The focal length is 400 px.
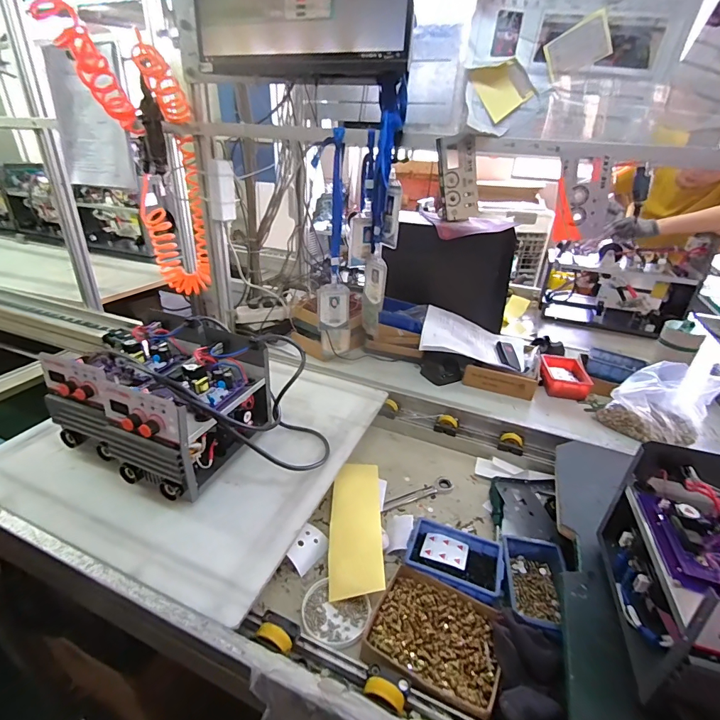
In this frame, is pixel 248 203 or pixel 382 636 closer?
pixel 382 636

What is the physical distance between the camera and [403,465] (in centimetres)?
87.3

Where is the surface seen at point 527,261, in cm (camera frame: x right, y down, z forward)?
(111.5, -65.3, 263.1)

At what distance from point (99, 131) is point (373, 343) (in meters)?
0.872

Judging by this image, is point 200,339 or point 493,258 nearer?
point 200,339

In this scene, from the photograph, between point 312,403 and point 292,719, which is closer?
point 292,719

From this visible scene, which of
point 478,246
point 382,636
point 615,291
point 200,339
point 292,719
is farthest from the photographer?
point 615,291

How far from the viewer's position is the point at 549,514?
29.75 inches

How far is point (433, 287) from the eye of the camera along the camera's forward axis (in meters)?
1.138

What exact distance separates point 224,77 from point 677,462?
1031mm

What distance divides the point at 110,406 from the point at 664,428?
3.465 ft

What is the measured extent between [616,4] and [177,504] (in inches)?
39.36

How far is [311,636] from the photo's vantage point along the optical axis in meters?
0.546

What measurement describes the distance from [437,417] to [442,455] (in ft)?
0.310

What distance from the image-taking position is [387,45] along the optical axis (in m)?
0.653

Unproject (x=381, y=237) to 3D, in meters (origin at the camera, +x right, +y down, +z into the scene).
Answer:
(0.045, -0.255, 0.825)

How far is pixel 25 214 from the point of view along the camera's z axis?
84.69 inches

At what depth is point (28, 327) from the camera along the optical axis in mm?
1316

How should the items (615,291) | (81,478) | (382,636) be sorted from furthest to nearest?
1. (615,291)
2. (81,478)
3. (382,636)

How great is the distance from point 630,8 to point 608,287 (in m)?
1.058

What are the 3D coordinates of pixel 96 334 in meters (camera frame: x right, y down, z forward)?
(-0.804, -0.079, 1.207)

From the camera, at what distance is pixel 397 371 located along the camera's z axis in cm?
107.4

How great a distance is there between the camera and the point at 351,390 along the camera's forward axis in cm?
96.8
